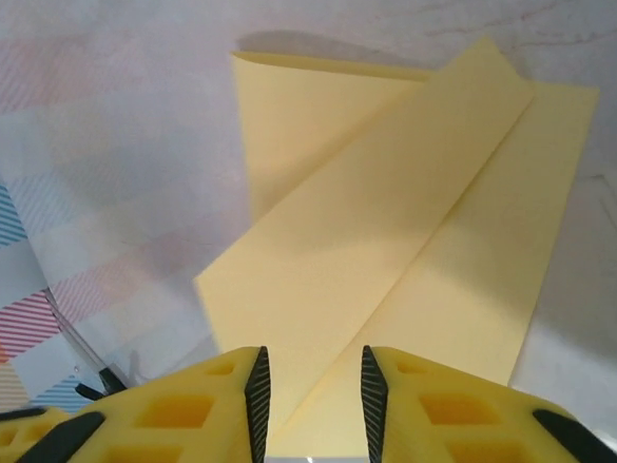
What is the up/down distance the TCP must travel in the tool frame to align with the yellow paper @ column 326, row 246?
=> 6 millimeters up
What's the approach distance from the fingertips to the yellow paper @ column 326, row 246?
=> approximately 42 millimeters
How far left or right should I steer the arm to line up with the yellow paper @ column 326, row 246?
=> 4 millimeters to the right
